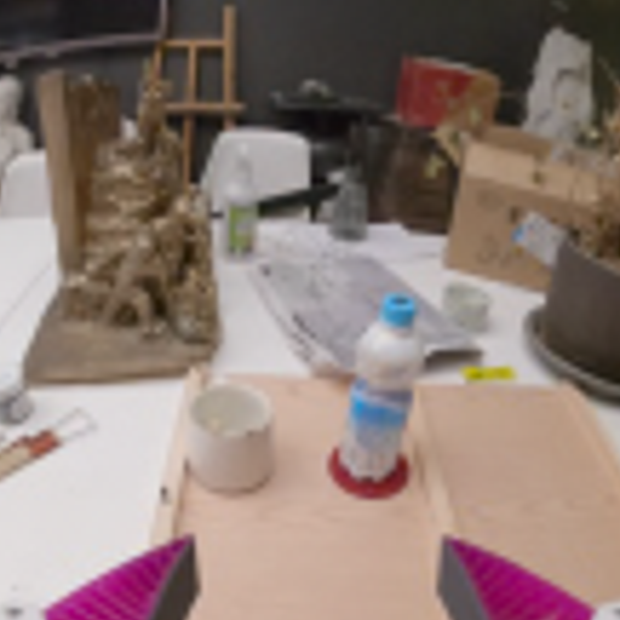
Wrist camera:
- Estimate depth: the white table at (37,525). Answer in millimeters. Roughly is fine.
- About 414 millimetres from the camera.
- Who's farther from the camera here, the spot at pixel (48,226) or the spot at pixel (330,272)?
- The spot at pixel (48,226) sits farther back.
- Is the dark round pot at (599,307) nearer to the camera than the small grey cup at (238,439), or the other way round?
- The small grey cup.
- Please identify which of the wooden tabletop easel at (203,111) and the tan rectangular mat at (358,582) is nearest the camera.
- The tan rectangular mat is in front.
- So how far away from us is the spot at pixel (226,83) in this picture? Answer in millimeters. Roughly is fine.
- The depth is 2257 millimetres.
- Distance from camera to the spot at pixel (312,553): does it exceed 770 millimetres? (Y/N)
- N
